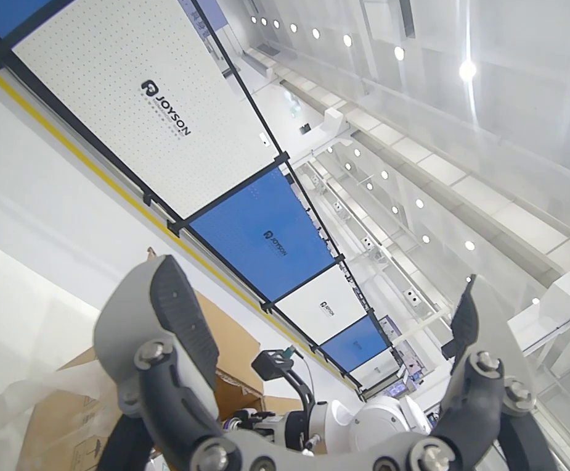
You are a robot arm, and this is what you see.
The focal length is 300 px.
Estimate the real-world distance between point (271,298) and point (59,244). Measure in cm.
240.6cm
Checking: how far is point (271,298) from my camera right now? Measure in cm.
358.8cm
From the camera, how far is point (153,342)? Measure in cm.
7.9cm
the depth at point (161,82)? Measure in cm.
211.6cm
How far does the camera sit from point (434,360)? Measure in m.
6.207m
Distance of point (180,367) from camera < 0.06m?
no
